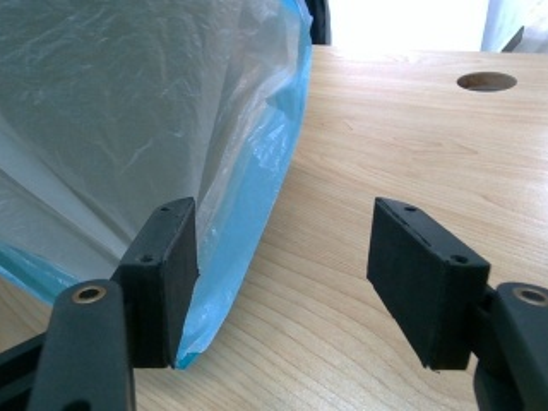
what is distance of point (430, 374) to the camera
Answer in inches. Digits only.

6.2

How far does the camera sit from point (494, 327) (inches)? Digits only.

2.6

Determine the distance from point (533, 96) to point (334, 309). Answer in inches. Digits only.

11.0

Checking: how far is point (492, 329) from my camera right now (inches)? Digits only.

2.7

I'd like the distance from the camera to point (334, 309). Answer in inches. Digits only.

7.4

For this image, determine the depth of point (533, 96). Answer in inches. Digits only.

13.1

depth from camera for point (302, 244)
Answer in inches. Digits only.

9.0

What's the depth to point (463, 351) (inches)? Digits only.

3.0

